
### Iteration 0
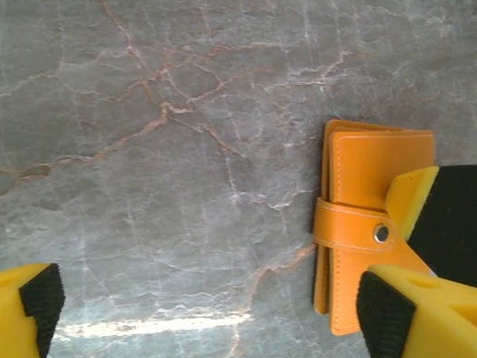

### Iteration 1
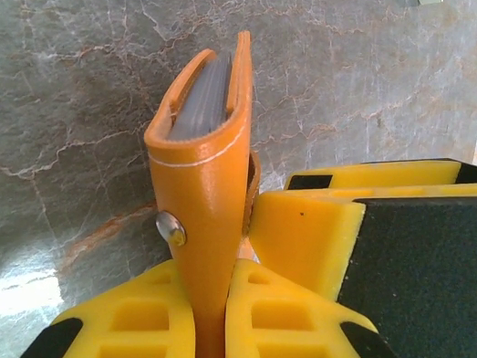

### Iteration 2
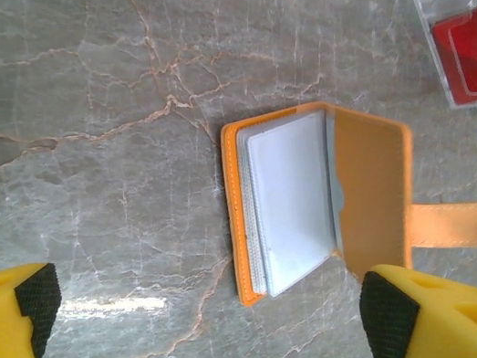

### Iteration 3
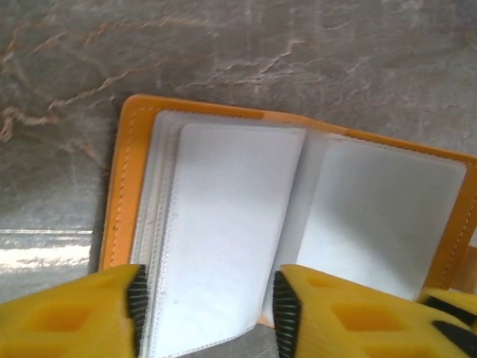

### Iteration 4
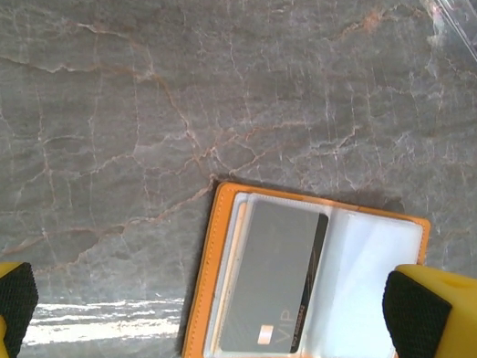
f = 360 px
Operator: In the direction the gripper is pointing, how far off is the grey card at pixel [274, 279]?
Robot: 85 millimetres
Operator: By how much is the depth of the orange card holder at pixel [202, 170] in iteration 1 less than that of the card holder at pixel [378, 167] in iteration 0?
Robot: 127 millimetres
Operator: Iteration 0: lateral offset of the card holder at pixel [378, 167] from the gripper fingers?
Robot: right 87 millimetres
